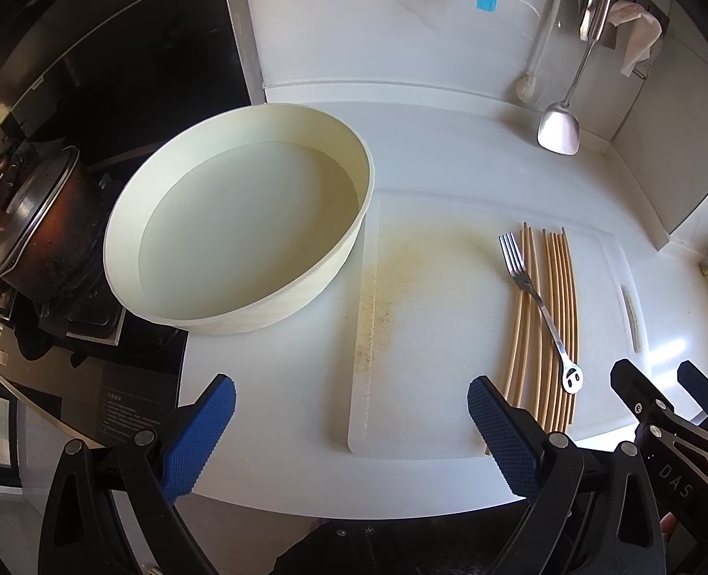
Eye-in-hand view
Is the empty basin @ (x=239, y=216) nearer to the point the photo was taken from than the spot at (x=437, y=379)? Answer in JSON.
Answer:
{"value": false}
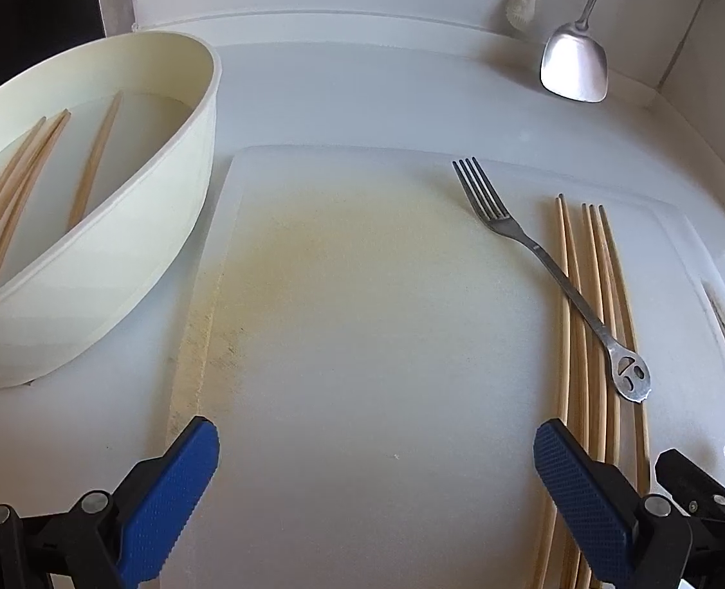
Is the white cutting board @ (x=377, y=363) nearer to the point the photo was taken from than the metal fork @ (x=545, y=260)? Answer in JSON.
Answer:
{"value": true}
